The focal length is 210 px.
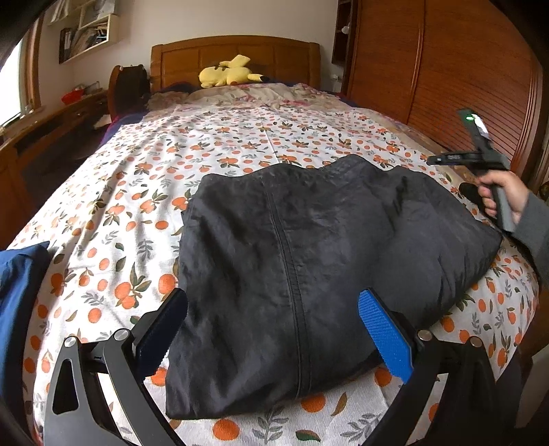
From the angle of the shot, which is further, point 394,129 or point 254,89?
point 254,89

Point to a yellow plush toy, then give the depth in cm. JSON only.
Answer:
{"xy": [228, 72], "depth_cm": 123.1}

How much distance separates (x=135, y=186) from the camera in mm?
358

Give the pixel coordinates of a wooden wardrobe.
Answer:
(446, 69)

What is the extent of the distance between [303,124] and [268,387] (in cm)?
82.0

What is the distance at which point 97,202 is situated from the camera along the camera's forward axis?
298 millimetres

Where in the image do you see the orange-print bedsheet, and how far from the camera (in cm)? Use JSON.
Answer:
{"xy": [137, 192], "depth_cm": 34.3}

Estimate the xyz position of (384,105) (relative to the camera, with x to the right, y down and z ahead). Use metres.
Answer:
(0.718, -0.811, 1.053)

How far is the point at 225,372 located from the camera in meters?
0.122

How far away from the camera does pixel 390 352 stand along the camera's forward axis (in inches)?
2.62

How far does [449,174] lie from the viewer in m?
0.483

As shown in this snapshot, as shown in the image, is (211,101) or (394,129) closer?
(394,129)

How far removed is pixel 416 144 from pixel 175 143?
818 millimetres

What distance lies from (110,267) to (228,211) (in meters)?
0.185

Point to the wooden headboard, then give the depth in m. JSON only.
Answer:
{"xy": [274, 60], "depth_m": 1.366}

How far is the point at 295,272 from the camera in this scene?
0.200m

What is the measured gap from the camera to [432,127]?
74.6 cm

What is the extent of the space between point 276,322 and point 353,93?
1.766 meters

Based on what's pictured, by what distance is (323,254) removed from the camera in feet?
0.706

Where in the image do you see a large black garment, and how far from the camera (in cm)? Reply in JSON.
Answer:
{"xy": [308, 261], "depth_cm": 21.0}

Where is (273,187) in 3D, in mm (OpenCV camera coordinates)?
(0, -67, 320)

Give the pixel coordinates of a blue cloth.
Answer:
(20,292)
